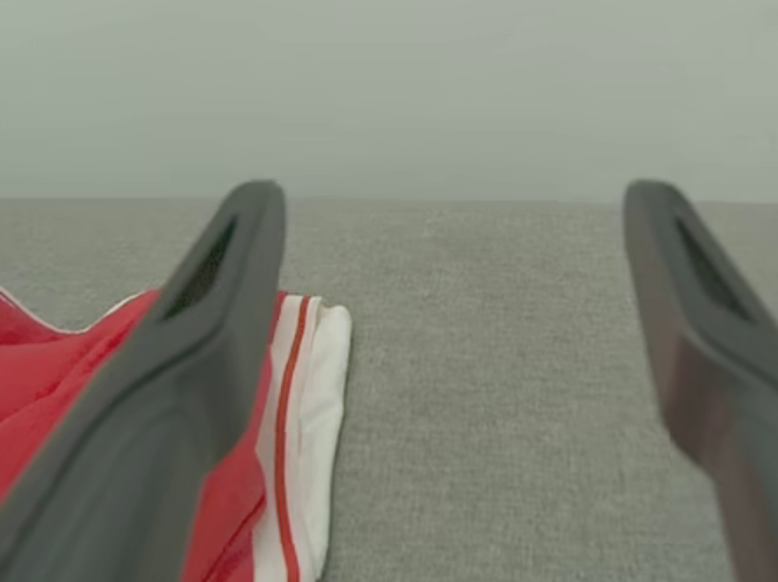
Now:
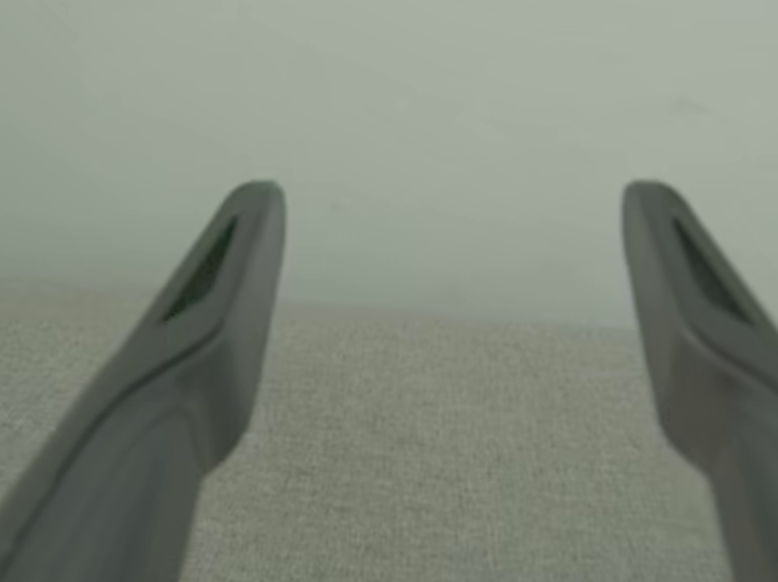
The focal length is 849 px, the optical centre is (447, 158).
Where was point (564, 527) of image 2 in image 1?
hidden
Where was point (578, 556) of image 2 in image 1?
hidden
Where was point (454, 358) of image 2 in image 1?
[595, 213]
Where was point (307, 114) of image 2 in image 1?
[443, 41]
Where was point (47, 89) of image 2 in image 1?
[223, 38]
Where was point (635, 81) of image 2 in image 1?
out of view
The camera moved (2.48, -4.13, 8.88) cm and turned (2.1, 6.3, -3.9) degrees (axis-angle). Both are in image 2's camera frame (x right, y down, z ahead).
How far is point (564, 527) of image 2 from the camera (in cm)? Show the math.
Same point in image 1: hidden, so can't triangulate
Depth by eye ≈ 29.8 cm
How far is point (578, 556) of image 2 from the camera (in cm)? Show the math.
Same point in image 1: hidden, so can't triangulate
Depth by eye ≈ 28.6 cm
